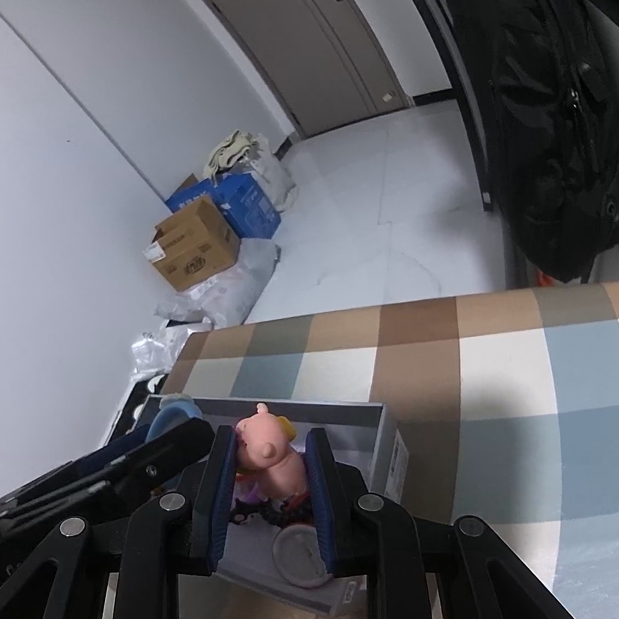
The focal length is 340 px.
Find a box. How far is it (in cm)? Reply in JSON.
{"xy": [195, 242], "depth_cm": 103.2}
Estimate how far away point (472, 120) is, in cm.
59.7
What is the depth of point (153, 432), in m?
0.18
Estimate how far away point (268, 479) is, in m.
0.11
